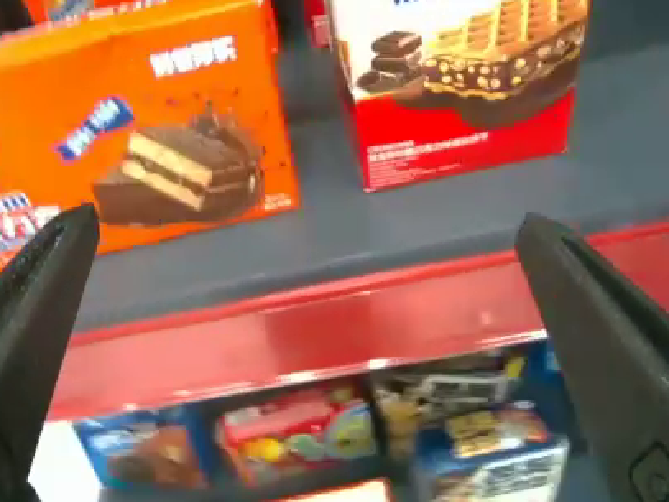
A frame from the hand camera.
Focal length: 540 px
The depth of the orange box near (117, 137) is 22.2 cm.
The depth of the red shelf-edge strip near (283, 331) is 22.2 cm.
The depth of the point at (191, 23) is 20.0 cm.
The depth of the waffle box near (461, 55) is 23.2 cm.
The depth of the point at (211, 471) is 56.1 cm.
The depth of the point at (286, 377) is 22.8 cm.
